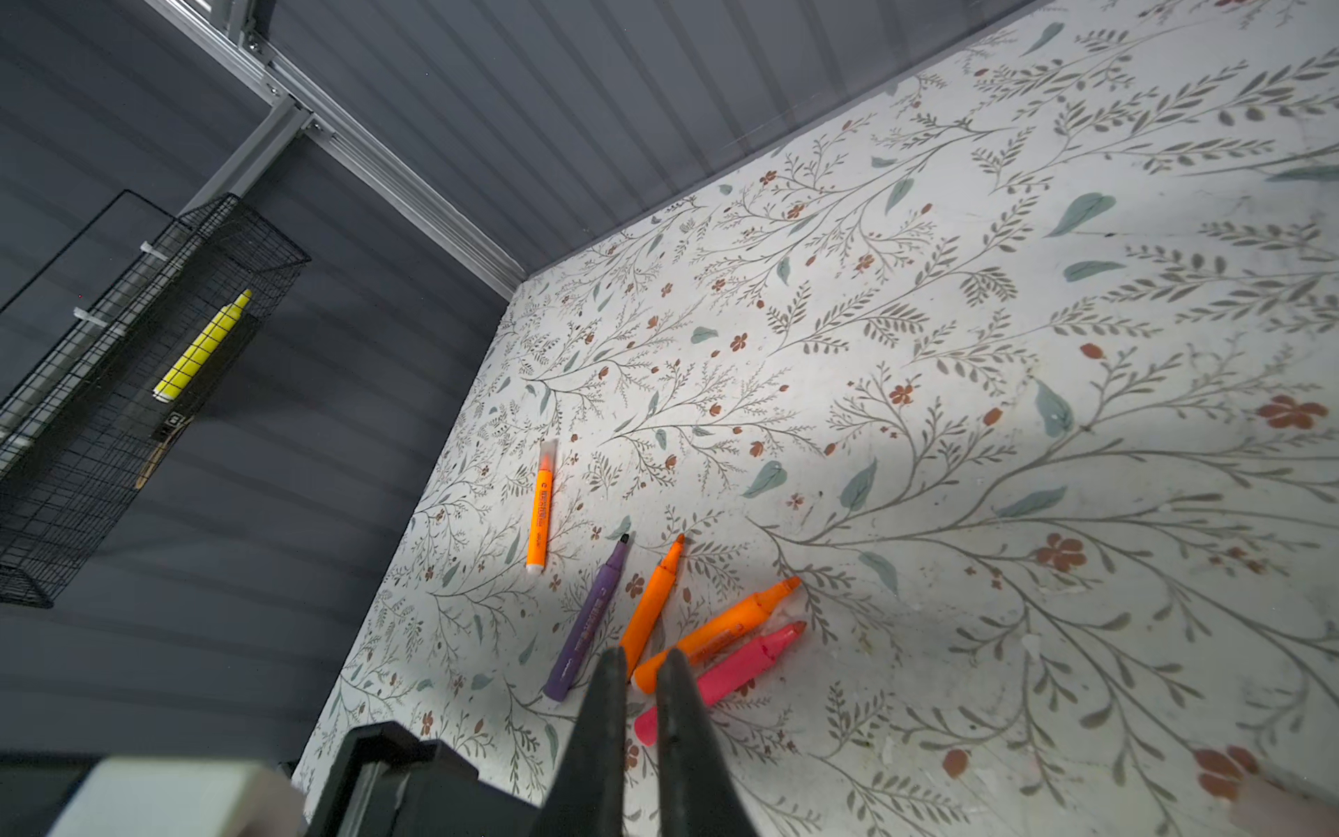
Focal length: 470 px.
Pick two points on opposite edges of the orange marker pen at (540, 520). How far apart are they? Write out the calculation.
True size: about 13.8 cm
Opposite edges: (535, 574), (548, 440)
Size in pixels = sqrt((548 - 535)^2 + (574 - 440)^2) = 135 px
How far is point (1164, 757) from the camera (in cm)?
16.0
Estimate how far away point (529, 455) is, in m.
0.532
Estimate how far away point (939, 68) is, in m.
0.388
